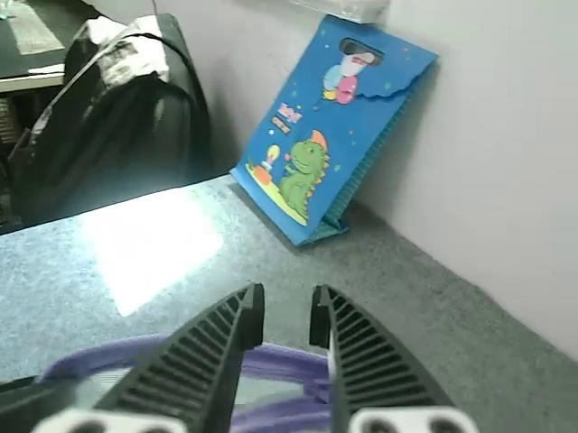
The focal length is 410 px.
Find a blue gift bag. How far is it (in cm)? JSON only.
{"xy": [334, 126], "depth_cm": 50.2}
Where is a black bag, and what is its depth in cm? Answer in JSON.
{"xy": [109, 108], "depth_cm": 68.7}
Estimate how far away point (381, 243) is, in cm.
53.2
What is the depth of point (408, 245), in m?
0.531
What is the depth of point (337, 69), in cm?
51.1
